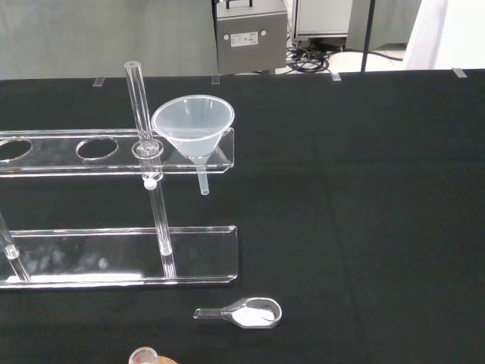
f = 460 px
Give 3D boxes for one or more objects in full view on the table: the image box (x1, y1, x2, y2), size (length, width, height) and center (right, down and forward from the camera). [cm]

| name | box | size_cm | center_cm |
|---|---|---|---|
| clear glass weighing scoop | [193, 297, 282, 328] | [10.7, 2.9, 1.6] | [-0.6, 16.1, 56.6] |

